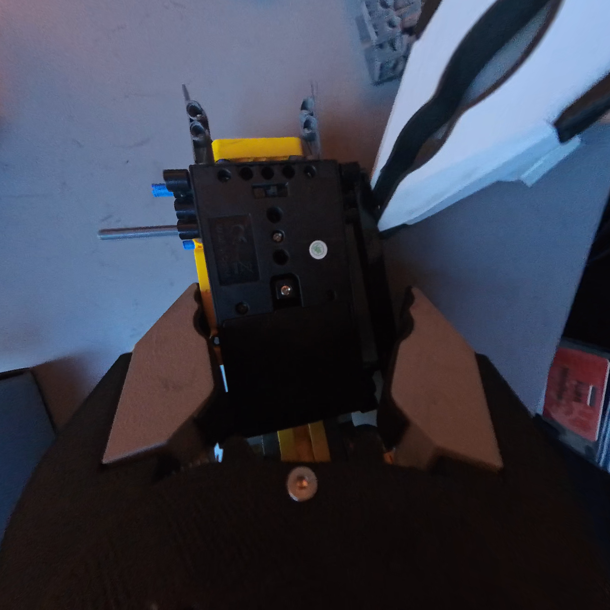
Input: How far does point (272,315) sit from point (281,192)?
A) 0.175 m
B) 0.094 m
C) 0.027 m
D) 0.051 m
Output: D
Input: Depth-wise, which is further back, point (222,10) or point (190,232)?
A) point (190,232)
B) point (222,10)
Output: B
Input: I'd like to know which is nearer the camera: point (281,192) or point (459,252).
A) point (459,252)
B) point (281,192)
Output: B
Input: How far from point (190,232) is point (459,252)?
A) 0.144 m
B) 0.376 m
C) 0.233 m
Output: A
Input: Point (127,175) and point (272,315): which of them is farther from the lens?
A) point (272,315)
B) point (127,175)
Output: B
